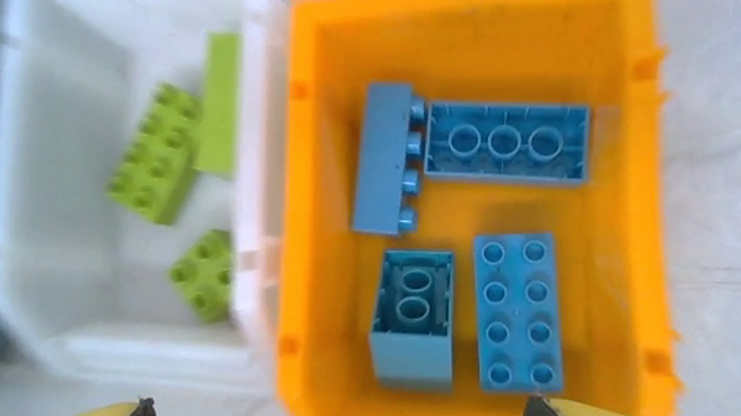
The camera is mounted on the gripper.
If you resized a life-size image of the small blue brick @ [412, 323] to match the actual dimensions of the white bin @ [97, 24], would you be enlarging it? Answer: yes
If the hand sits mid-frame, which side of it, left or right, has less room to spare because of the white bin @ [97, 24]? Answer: left
